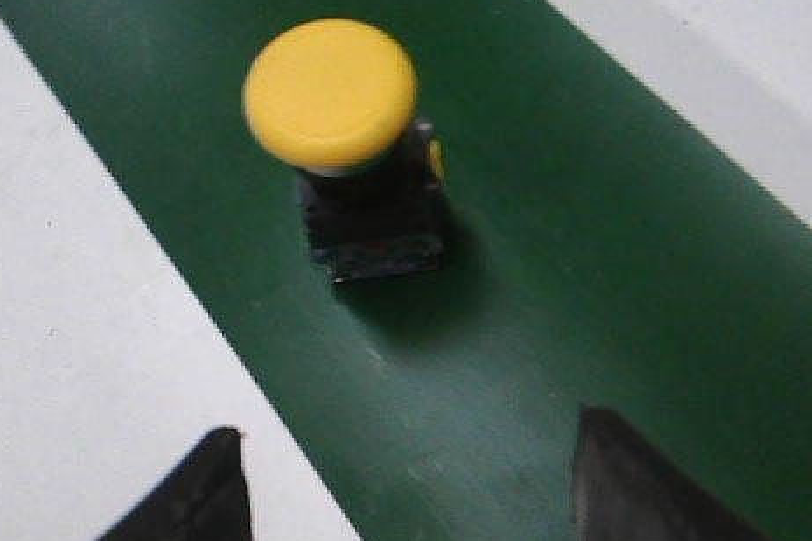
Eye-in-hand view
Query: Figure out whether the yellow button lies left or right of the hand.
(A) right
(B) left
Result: (B)
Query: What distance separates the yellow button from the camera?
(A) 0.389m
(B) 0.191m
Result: (B)
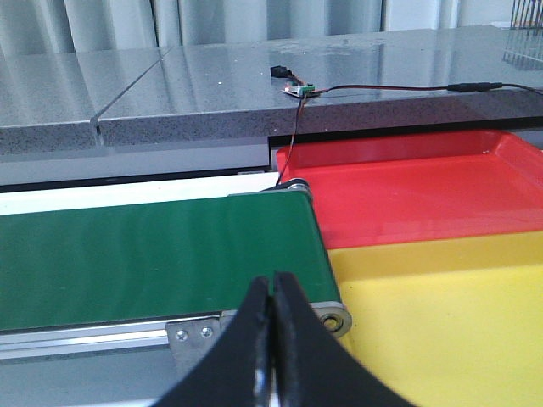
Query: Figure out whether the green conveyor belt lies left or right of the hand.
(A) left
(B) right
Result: (A)
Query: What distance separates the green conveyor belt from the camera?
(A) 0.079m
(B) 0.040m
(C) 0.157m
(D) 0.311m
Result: (D)
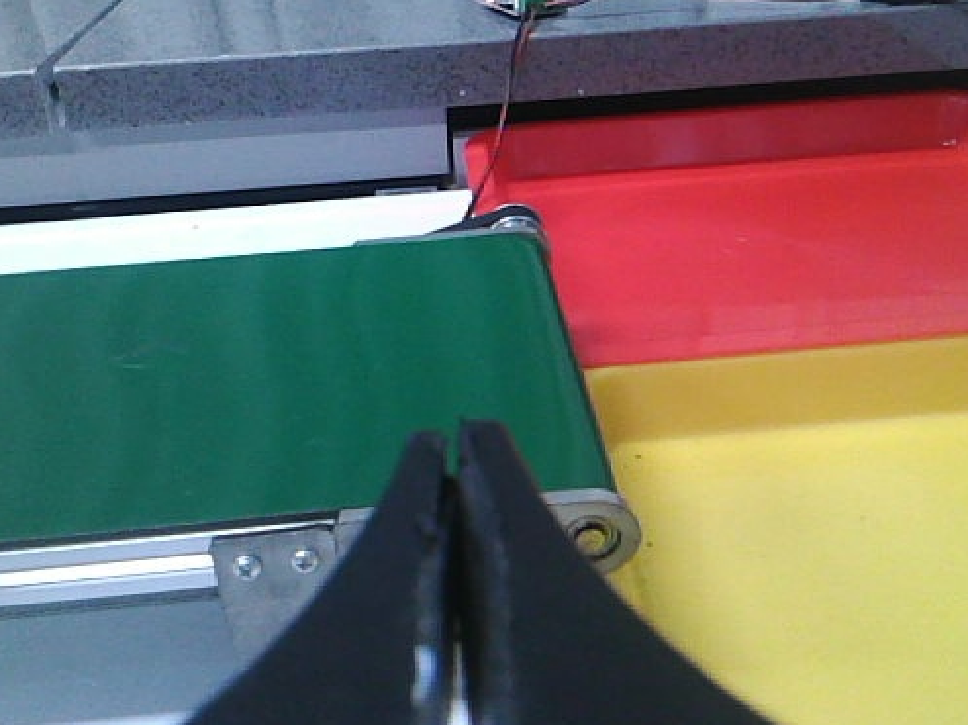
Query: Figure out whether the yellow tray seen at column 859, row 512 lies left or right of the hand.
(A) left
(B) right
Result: (B)
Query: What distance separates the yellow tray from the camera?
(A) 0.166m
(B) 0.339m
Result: (B)
